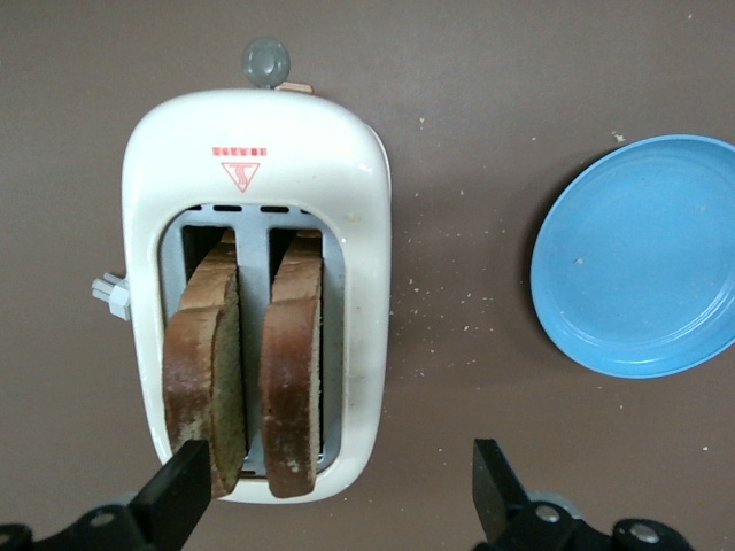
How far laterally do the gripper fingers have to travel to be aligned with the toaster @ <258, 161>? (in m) 0.039m left
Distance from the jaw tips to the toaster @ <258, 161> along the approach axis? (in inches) 1.6in
